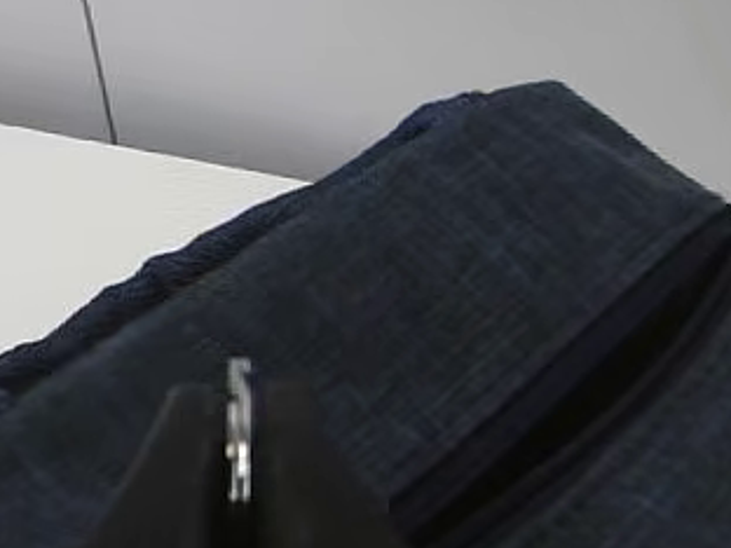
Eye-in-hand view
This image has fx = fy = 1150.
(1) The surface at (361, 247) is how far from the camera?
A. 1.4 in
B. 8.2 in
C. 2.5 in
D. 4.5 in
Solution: B
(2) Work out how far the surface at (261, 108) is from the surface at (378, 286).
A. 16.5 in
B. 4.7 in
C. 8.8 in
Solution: A
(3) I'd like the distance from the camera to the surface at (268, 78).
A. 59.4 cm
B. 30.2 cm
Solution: A
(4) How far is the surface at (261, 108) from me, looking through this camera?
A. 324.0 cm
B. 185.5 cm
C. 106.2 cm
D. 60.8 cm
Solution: D
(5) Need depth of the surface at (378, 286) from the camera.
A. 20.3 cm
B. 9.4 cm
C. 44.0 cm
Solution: A
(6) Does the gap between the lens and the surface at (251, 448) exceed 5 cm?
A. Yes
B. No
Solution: A
